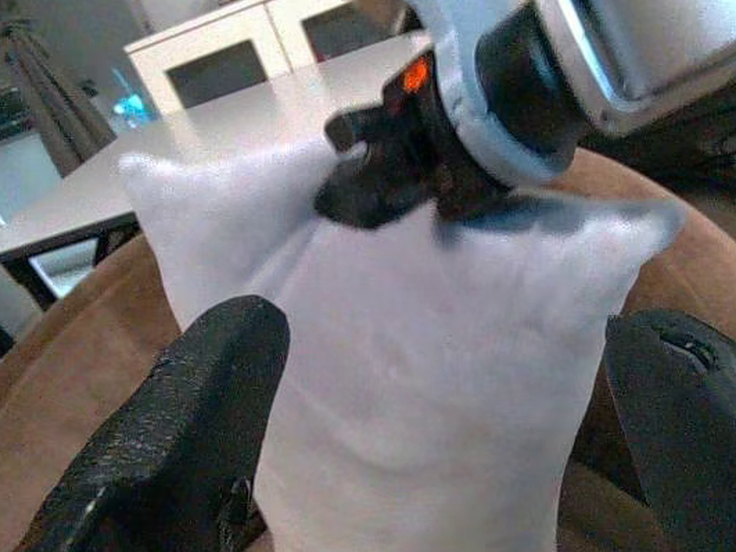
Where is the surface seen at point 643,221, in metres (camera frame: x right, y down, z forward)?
(0.107, -0.021, 0.214)

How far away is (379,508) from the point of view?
307 millimetres

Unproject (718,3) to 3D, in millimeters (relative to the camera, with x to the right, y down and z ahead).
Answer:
(84, -66, 132)

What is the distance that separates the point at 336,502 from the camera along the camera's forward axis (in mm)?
317

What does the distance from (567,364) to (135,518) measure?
0.215 metres

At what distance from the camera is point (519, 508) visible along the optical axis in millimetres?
292

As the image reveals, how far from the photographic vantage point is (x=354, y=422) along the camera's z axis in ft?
0.941

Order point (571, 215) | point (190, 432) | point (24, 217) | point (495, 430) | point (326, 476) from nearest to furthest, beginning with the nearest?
point (190, 432), point (571, 215), point (495, 430), point (326, 476), point (24, 217)

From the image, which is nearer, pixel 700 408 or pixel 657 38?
pixel 700 408

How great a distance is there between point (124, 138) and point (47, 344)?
897 millimetres

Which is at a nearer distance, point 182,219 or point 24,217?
point 182,219

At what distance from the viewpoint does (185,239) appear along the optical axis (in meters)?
0.300

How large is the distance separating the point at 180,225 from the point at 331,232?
85mm

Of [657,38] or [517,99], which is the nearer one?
[657,38]

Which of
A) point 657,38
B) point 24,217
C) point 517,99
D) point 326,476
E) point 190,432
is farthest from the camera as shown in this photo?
point 24,217

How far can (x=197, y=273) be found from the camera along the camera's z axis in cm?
30.3

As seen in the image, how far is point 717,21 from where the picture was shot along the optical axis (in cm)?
13.3

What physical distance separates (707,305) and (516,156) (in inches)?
14.41

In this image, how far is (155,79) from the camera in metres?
1.436

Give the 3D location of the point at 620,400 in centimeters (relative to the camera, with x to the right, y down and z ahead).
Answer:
(4.4, 2.1, 9.5)

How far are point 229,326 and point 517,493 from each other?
0.247m

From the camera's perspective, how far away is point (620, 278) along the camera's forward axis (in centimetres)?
21.5

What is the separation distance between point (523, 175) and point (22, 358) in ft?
2.100
